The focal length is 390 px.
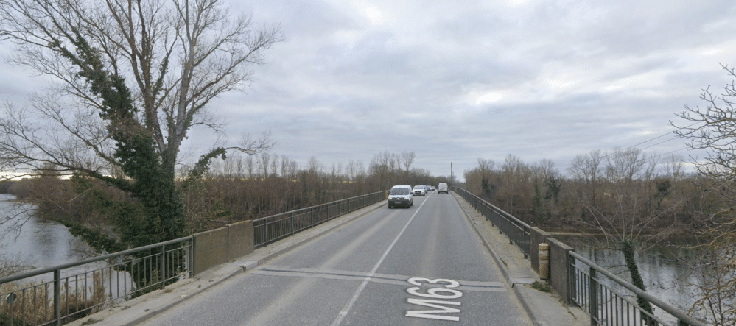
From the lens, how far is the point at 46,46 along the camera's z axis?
51.0ft

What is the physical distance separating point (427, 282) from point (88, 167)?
17.0 m

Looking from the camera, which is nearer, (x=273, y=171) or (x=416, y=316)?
(x=416, y=316)

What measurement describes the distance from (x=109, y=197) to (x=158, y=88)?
5.95 metres

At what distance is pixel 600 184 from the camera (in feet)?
105

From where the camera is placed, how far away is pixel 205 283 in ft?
25.2

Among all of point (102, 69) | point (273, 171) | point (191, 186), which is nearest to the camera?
point (102, 69)

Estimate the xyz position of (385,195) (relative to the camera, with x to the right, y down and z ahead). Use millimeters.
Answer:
(1926, 3577, 42590)

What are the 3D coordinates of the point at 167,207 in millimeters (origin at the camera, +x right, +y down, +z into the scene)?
(-8566, 1926, 16476)

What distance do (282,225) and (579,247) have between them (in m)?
26.8

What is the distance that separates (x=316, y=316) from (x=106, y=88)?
14851 mm

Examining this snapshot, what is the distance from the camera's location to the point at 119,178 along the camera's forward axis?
1778 centimetres

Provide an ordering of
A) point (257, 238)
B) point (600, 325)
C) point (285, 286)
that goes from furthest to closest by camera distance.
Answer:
point (257, 238)
point (285, 286)
point (600, 325)

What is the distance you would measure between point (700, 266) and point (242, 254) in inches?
372

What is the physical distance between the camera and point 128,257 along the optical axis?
18783 mm

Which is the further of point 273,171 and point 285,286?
point 273,171

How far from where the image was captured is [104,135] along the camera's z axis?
1571 cm

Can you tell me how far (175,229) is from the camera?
16777mm

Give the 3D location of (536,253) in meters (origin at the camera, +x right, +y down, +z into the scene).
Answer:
(3.69, 1.99, 8.51)

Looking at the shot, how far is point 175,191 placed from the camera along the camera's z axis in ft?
55.3

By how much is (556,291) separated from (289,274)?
18.0ft

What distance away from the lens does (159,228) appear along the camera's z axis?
53.8ft
